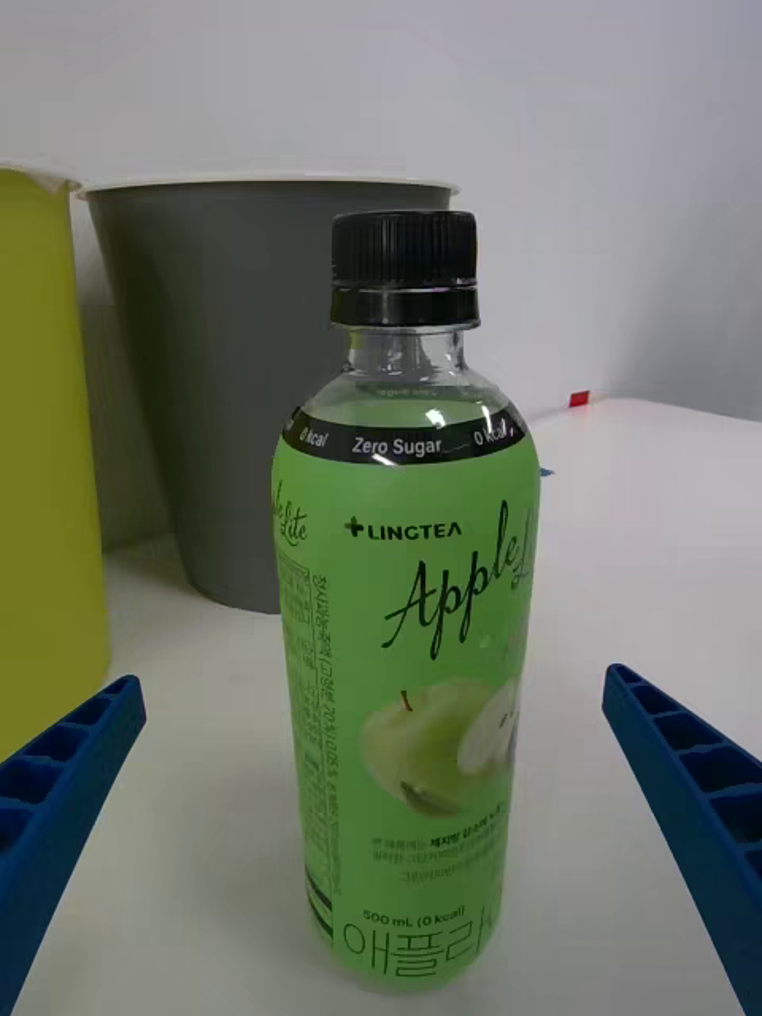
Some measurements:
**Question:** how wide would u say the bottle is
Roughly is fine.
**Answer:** 6 cm

